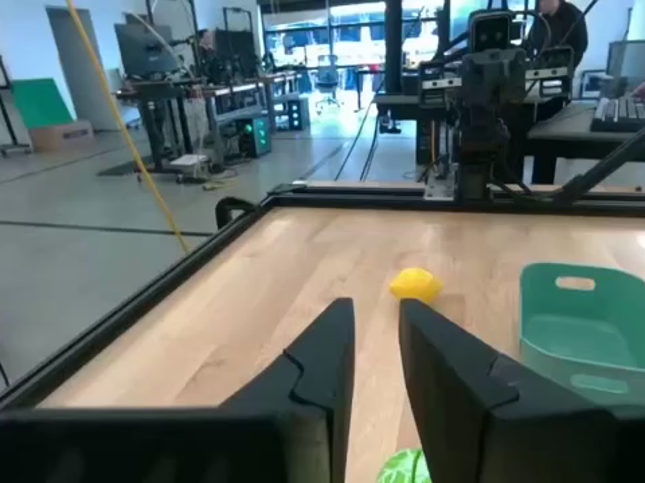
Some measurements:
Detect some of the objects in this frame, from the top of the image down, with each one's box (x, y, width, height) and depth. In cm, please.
- computer monitor: [114, 24, 63, 52], 366.2 cm
- computer monitor: [215, 30, 40, 28], 424.1 cm
- office chair: [316, 55, 25, 59], 485.9 cm
- green board: [11, 78, 63, 51], 522.8 cm
- cardboard box: [30, 121, 63, 31], 542.5 cm
- yellow lemon: [390, 268, 52, 35], 45.4 cm

